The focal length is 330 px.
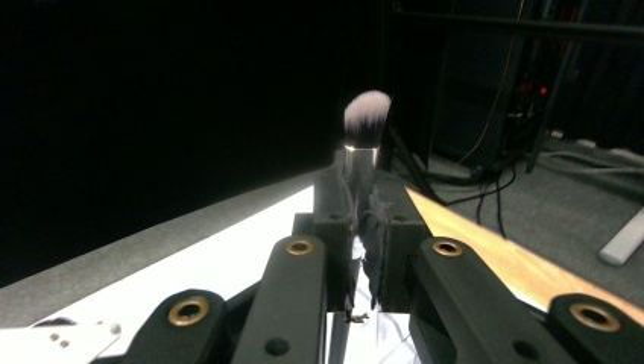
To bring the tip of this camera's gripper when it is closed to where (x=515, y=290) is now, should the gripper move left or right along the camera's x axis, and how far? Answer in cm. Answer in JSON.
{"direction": "right", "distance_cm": 24.1}

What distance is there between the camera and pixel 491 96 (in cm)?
143.3

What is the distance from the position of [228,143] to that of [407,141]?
1.119 meters

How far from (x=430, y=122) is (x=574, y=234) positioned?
0.774 m

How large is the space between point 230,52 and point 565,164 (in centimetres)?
176.0

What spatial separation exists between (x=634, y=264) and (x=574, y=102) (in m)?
1.019

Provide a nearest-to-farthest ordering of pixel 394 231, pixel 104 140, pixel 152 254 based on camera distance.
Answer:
1. pixel 394 231
2. pixel 104 140
3. pixel 152 254

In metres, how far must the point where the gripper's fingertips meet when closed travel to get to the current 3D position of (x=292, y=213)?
0.443

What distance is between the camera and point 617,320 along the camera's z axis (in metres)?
0.054

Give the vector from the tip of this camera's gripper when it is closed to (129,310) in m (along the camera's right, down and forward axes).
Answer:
(-0.250, 0.156, 0.301)

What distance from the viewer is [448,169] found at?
1.741m

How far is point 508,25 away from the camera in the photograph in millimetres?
982

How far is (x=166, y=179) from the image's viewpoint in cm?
87.0

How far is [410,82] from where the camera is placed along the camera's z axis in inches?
62.05

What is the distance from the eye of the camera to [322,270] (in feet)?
0.213

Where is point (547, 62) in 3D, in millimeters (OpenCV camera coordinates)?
(1097, -577, 1589)

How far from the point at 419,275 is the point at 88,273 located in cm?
163.6

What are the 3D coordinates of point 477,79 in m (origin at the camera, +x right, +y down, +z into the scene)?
(0.687, -0.449, 1.445)

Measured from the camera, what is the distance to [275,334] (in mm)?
50

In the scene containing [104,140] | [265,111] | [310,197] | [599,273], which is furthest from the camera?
[599,273]

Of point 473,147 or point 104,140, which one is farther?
point 473,147

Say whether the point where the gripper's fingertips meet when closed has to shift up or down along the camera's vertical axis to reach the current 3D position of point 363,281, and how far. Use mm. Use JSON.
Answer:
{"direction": "down", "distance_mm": 20}

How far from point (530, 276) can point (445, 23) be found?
976mm

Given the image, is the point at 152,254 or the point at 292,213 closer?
the point at 292,213

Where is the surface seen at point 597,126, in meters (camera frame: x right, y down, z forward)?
(1.511, -0.301, 1.791)

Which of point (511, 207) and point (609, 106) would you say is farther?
point (609, 106)

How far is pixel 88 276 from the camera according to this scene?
1322mm
